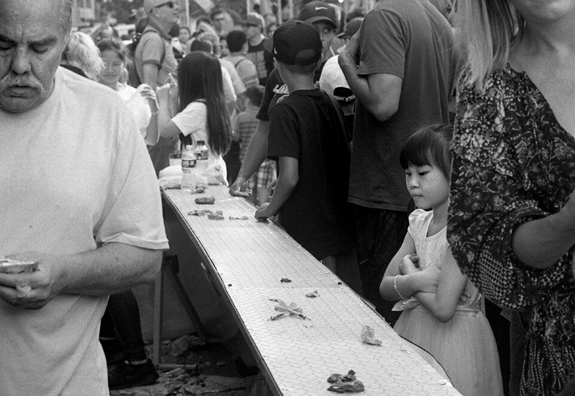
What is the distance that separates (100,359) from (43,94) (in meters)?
0.72

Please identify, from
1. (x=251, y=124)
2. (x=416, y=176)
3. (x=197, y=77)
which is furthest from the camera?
(x=251, y=124)

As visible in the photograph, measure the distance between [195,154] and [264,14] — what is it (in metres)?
18.5

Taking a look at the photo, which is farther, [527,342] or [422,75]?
[422,75]

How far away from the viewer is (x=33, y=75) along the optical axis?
8.90 feet

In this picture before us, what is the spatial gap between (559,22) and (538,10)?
7 centimetres

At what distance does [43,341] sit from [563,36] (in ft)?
4.74

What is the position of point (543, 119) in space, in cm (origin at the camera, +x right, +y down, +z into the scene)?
(54, -17, 235)

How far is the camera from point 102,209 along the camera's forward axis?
114 inches

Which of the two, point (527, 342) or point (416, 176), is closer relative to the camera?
point (527, 342)

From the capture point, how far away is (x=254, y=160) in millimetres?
7138

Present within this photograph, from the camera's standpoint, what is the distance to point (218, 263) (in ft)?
15.9

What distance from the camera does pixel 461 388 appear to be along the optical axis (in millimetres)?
4111

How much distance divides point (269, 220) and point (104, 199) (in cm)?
323

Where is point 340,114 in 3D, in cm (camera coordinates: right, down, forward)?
(30, -47, 626)

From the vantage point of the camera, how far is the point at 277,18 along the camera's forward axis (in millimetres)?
24652

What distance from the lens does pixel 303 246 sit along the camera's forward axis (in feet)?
19.3

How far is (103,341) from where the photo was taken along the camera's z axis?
7.38 metres

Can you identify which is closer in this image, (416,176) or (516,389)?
(516,389)

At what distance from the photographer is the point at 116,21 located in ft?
109

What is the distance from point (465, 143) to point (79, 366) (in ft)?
3.79

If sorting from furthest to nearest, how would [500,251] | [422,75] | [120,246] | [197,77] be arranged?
1. [197,77]
2. [422,75]
3. [120,246]
4. [500,251]

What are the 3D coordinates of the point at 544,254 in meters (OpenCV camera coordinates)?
(0.51, 0.11, 2.22)
